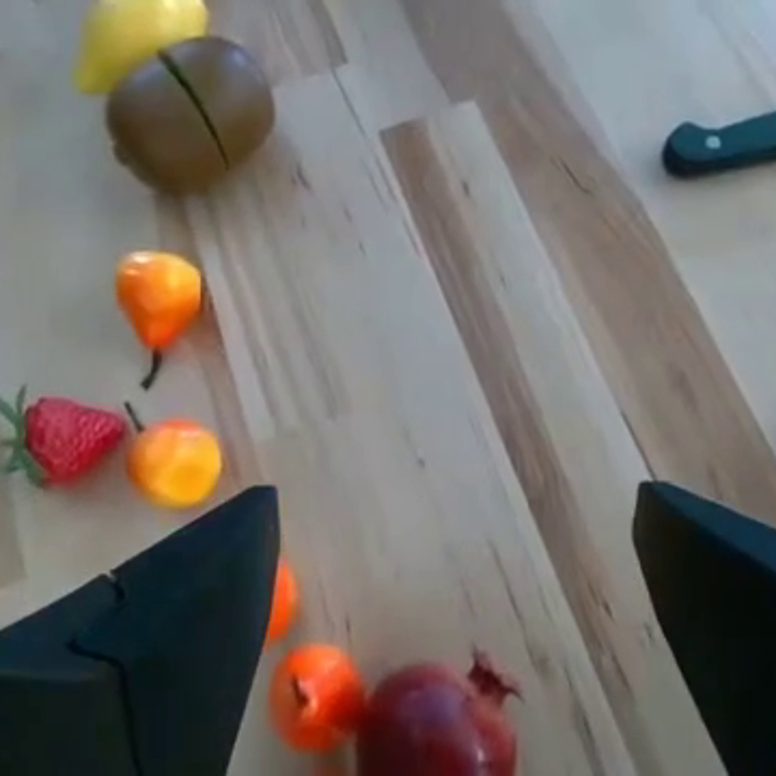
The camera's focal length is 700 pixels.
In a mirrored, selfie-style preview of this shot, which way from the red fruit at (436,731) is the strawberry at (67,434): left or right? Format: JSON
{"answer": "right"}
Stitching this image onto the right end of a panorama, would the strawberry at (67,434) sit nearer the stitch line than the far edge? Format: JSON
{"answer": "yes"}
